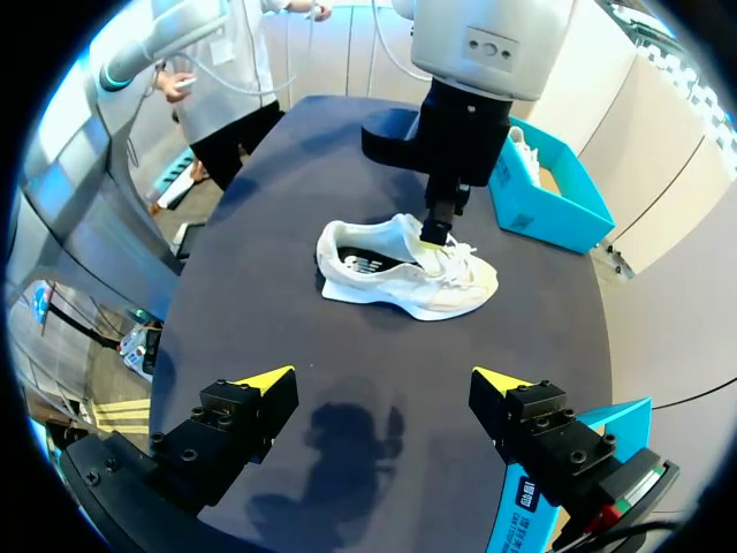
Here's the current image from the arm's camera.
the surface at <200, 242> distance to camera (centimetres) = 40
the surface at <461, 339> or the surface at <511, 274> farther away = surface at <511, 274>
camera depth of the surface at <226, 305> (centimetres) = 35
estimated depth of the surface at <434, 366> (centimetres) = 35
greater camera distance (the surface at <461, 120>, the surface at <468, 318>) = surface at <468, 318>
